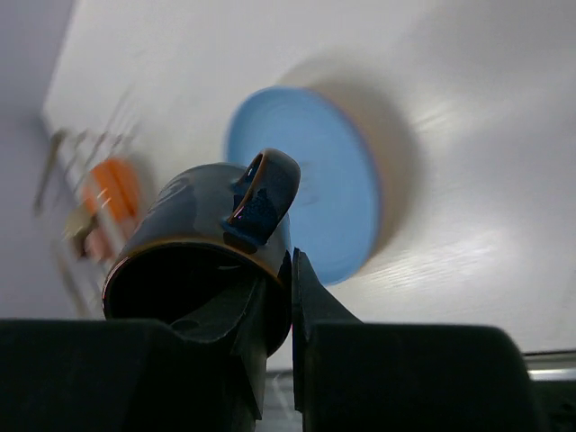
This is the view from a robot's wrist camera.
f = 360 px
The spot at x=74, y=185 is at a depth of 82.0 cm.
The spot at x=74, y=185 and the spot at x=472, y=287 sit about 85.7 cm from each other.
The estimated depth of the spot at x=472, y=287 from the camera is 29.5 cm.
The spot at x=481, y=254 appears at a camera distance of 28.3 cm.
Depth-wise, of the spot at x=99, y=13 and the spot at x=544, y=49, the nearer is the spot at x=544, y=49.
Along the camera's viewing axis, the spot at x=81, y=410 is 2.9 cm out.
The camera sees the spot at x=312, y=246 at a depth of 37.1 cm.
